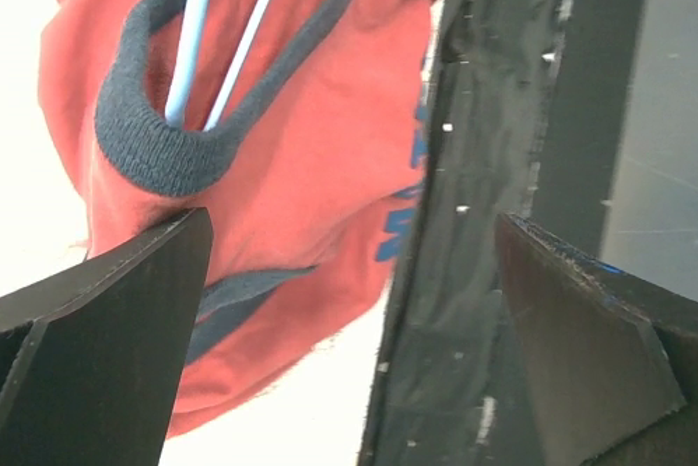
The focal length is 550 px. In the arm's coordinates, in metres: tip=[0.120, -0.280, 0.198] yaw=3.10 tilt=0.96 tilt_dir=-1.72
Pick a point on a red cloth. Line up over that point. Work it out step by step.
Red cloth: pixel (305, 198)
Going straight down, the gripper lands at: (322, 215)
Error right in the picture ≈ -0.007 m
Error up in the picture ≈ 0.007 m
Picture right, in the arm's axes = (cos(yaw), sin(yaw)) = (cos(3.10), sin(3.10)) = (-0.999, 0.042)
Picture up, in the arm's axes = (-sin(yaw), cos(yaw)) = (-0.042, -0.999)
Move = error right × picture right + error up × picture up = -0.007 × (-0.999, 0.042) + 0.007 × (-0.042, -0.999) = (0.007, -0.007) m
New position = tip + move = (0.120, -0.280) + (0.007, -0.007) = (0.127, -0.287) m
Distance to move = √(0.007² + (-0.007)²) = 0.010 m
Lined up before the move (within 0.02 m)? 0.010 < 0.02, so yes
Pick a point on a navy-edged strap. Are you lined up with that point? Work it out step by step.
Navy-edged strap: pixel (165, 160)
Going straight down, the gripper lands at: (322, 215)
Error right in the picture ≈ -0.046 m
Error up in the picture ≈ 0.015 m
Picture right, in the arm's axes = (cos(yaw), sin(yaw)) = (cos(3.10), sin(3.10)) = (-0.999, 0.042)
Picture up, in the arm's axes = (-sin(yaw), cos(yaw)) = (-0.042, -0.999)
Move = error right × picture right + error up × picture up = -0.046 × (-0.999, 0.042) + 0.015 × (-0.042, -0.999) = (0.045, -0.017) m
New position = tip + move = (0.120, -0.280) + (0.045, -0.017) = (0.165, -0.297) m
Distance to move = √(0.045² + (-0.017)²) = 0.048 m
Lined up (within 0.02 m)? 0.048 ≥ 0.02, so no
